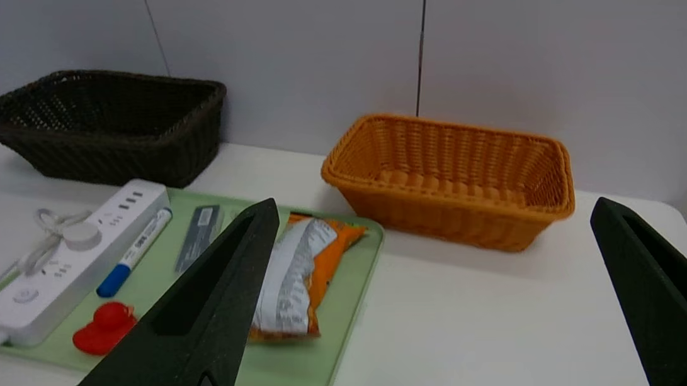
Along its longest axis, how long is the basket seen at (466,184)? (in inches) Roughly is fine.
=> 11 inches
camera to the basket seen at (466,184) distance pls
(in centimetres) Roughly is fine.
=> 61 centimetres
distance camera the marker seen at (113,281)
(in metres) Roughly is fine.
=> 0.43 metres
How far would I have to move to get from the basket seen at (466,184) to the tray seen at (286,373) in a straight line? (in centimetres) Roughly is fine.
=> 37 centimetres
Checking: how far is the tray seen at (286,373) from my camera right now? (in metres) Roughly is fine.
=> 0.37 metres
